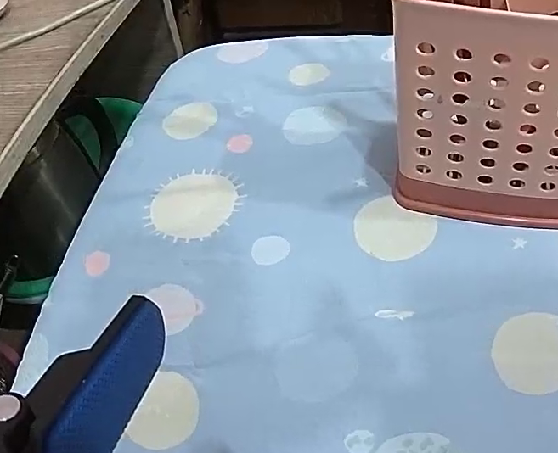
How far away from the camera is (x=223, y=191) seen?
0.36m

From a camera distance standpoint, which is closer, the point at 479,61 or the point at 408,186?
the point at 479,61

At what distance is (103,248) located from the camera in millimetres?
345

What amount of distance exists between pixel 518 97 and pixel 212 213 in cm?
20.7

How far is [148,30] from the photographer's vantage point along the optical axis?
0.65 m

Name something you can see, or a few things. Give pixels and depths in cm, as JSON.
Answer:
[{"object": "pink perforated plastic caddy", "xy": [546, 126], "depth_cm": 24.3}, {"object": "bench", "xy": [325, 292], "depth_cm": 30.0}]

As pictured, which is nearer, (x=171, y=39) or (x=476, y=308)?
(x=476, y=308)

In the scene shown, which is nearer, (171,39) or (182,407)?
(182,407)

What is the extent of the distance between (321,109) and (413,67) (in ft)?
0.52

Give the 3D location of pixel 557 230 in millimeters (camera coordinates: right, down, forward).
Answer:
(172, 7, 293)

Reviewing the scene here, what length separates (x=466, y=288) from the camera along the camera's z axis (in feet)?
0.93

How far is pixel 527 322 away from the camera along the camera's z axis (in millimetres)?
261

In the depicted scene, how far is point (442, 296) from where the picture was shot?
283mm

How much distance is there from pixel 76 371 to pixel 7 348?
520mm

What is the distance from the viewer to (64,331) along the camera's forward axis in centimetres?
30.8

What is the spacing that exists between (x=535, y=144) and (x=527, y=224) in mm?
64

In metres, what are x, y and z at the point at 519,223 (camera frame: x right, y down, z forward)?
(0.148, 0.001, 0.300)

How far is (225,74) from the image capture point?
45.4 centimetres
